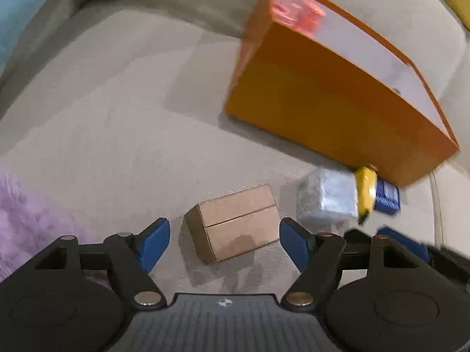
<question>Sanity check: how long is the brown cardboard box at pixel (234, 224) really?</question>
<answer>7.3 cm</answer>
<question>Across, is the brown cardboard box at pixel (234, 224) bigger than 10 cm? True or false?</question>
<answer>false</answer>
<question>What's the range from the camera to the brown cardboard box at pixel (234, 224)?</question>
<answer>18.6 cm</answer>
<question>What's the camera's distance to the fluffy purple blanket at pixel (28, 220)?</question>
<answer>17.3 cm</answer>
